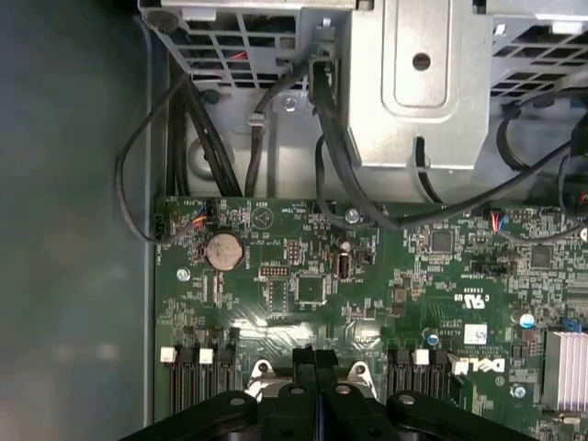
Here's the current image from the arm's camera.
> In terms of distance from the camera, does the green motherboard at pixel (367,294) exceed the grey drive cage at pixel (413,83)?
yep
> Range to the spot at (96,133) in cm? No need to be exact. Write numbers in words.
fifteen centimetres
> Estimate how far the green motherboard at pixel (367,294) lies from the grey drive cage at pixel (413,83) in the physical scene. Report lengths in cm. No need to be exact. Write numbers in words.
twelve centimetres
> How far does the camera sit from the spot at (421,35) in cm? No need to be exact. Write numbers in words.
twelve centimetres
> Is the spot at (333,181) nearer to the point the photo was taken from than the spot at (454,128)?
nope
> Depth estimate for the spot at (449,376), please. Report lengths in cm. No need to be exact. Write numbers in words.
twenty centimetres
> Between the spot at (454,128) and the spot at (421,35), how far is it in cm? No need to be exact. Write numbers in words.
three centimetres
